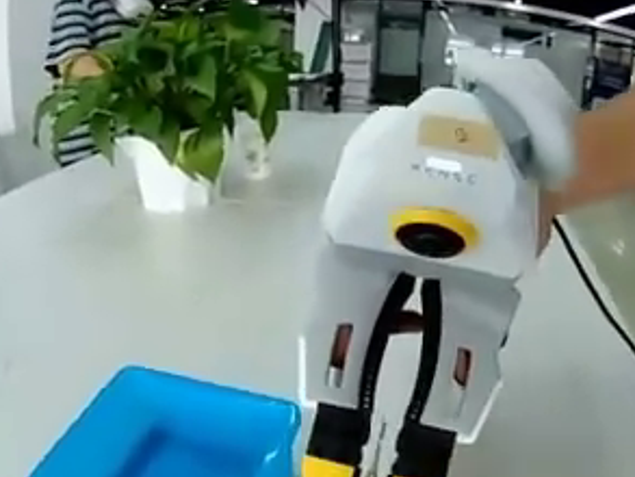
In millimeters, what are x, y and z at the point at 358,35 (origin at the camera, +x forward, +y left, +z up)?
(6032, -512, 2894)

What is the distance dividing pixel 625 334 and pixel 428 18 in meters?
6.266

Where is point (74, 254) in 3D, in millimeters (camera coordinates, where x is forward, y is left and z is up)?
(560, 329, -9)

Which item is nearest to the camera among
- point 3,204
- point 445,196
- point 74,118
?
point 445,196

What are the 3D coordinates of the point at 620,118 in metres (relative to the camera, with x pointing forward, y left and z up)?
(0.214, -0.168, 0.077)

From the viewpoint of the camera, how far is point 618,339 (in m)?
0.367

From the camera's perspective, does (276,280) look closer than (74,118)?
Yes

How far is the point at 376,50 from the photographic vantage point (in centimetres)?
606.6

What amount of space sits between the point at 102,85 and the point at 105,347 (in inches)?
15.31

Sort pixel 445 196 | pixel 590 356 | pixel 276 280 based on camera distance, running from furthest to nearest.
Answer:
pixel 276 280 → pixel 590 356 → pixel 445 196

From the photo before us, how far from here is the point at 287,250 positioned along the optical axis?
0.550 meters

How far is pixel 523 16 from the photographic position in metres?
5.137

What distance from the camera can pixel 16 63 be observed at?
7.701 ft

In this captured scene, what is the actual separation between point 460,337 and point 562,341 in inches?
10.40

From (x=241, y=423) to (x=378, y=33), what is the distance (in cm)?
650.0

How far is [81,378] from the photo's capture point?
1.078 feet

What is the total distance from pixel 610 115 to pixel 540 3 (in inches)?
248.76

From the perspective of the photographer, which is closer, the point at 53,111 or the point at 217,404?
the point at 217,404

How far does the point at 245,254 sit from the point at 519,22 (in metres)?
6.139

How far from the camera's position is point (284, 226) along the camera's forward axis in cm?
62.5

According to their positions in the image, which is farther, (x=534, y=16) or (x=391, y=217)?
(x=534, y=16)

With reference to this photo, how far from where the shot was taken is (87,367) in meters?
0.342

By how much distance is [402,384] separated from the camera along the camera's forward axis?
0.323m
